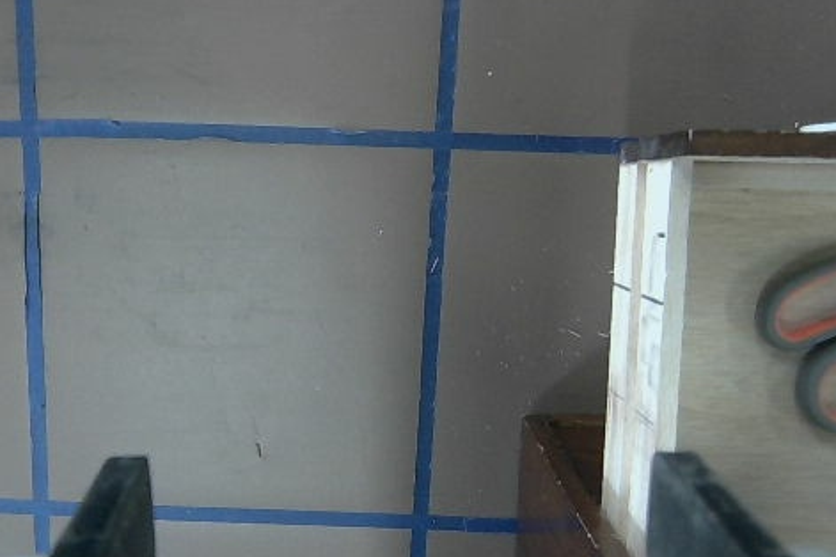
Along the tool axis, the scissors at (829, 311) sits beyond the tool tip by 8.5 in.
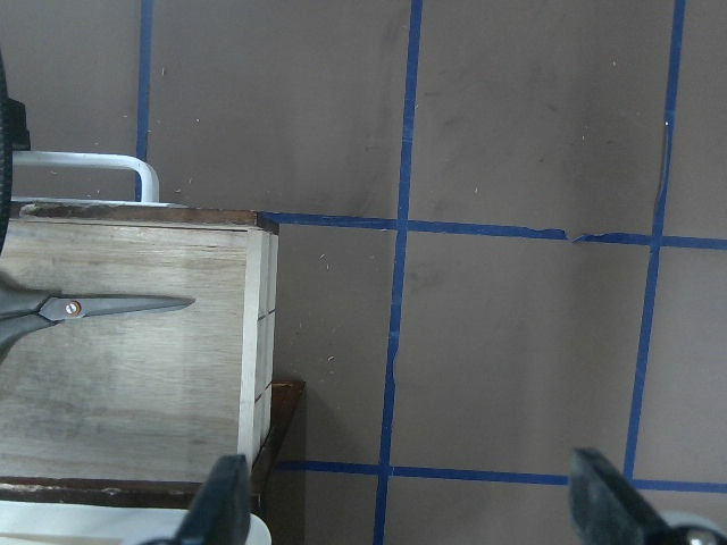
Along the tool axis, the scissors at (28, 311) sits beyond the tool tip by 8.2 in.
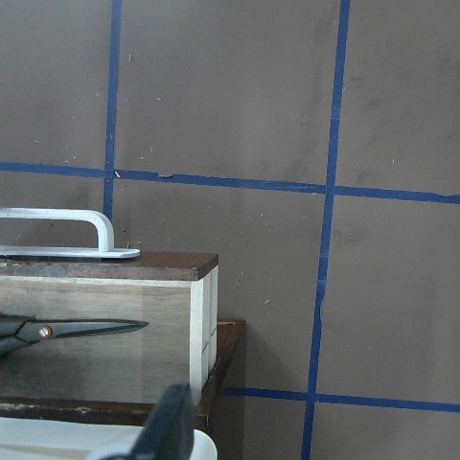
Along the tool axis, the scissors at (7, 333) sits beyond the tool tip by 7.8 in.
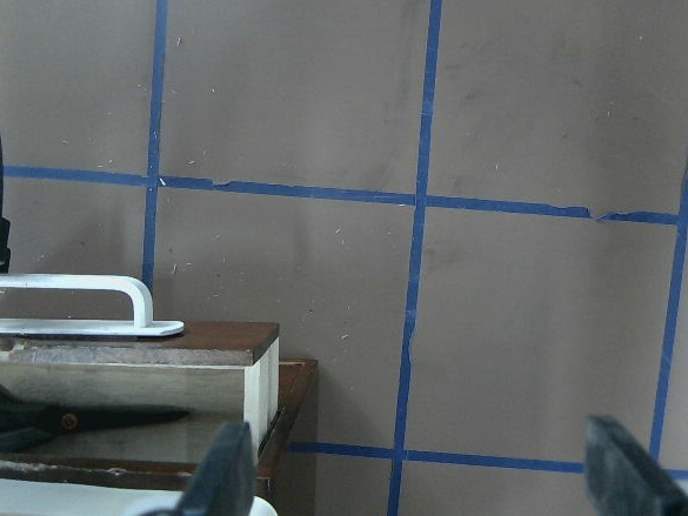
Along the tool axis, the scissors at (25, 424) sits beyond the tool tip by 8.2 in.
